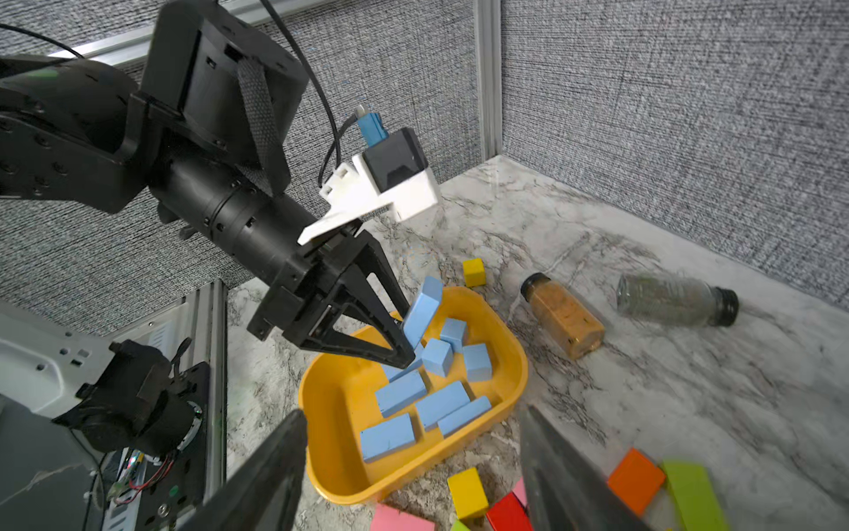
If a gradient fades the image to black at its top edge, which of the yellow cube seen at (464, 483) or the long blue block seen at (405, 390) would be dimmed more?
the long blue block
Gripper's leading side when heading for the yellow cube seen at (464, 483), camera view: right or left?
right
